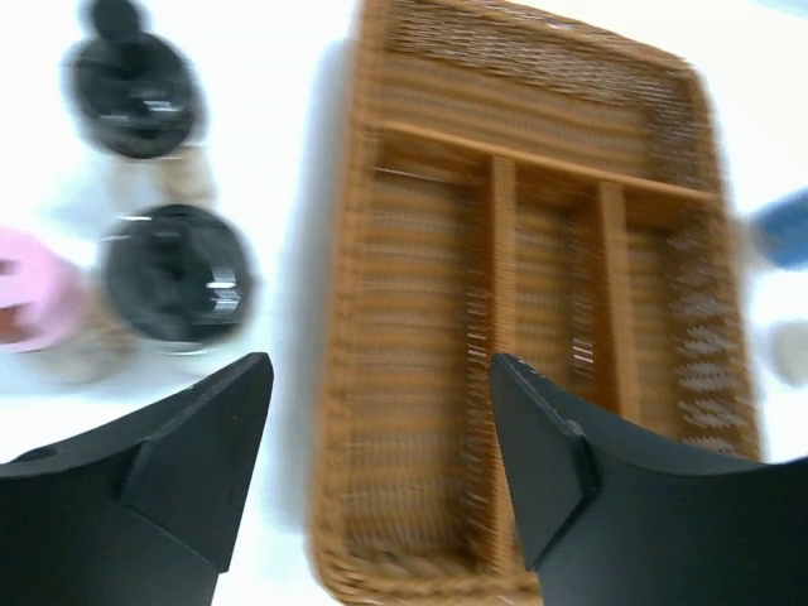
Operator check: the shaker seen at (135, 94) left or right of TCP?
Left.
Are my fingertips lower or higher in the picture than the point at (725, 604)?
Higher.
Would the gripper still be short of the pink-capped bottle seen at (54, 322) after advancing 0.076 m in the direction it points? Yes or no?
No.
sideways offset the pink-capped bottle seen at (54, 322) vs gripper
Left: 0.137 m.
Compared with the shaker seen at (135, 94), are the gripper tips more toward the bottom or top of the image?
Bottom.
